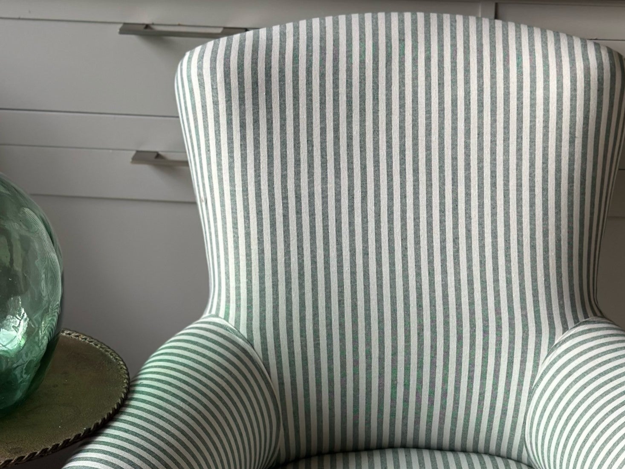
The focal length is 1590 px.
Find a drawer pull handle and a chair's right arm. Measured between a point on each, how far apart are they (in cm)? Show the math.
Drawer pull handle: at (178, 31), depth ≈ 209.0 cm
Chair's right arm: at (170, 467), depth ≈ 172.4 cm
Offset across the image ≈ 57.3 cm
Depth offset = 209.0 - 172.4 = 36.6 cm
Distance = √(offset across the image² + depth offset²) = √(57.3² + 36.6²) = 68.0 cm
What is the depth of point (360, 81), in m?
1.931
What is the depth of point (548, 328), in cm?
199.3
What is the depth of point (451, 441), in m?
2.027
